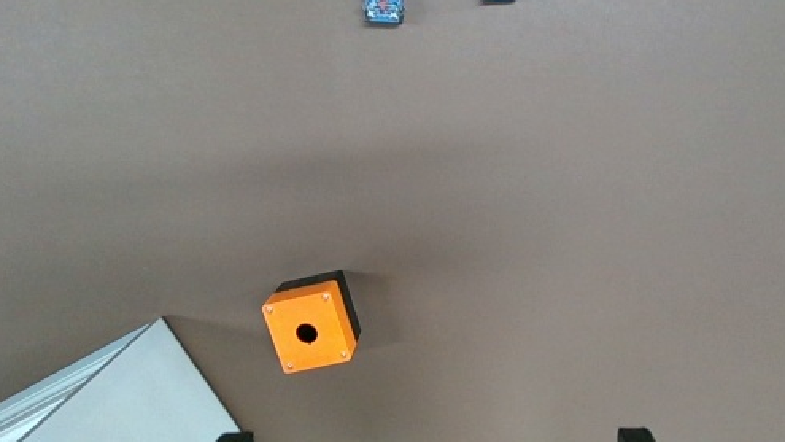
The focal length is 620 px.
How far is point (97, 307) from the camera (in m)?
0.672
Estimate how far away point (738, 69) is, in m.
0.605
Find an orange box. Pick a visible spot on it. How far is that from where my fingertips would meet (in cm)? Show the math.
Where the fingertips would meet: pixel (436, 441), depth ~ 16.4 cm
Orange box: pixel (309, 314), depth ~ 60.8 cm
Forward = object depth - fingertip depth = 60.8 - 16.4 = 44.4 cm
Right of the fingertips ~ -15.6 cm
Down from the fingertips ~ 3.6 cm
Distance = sqrt(forward**2 + right**2 + down**2) = sqrt(44.4**2 + (-15.6)**2 + 3.6**2) = 47.2 cm
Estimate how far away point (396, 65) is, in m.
0.605
